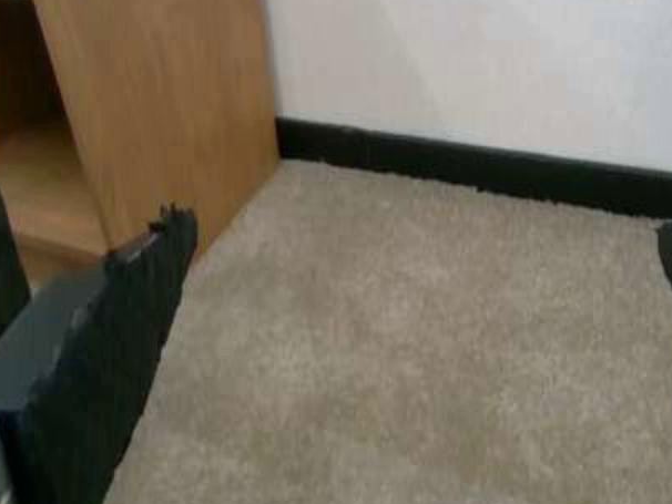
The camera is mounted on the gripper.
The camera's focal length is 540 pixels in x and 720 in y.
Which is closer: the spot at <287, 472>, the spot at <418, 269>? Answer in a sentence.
The nearer one is the spot at <287, 472>.
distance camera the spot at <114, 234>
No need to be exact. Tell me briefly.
60 cm.
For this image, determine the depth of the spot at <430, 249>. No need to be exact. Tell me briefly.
About 67 cm from the camera.
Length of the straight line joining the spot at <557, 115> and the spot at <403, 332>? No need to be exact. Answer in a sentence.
The distance is about 30 cm.
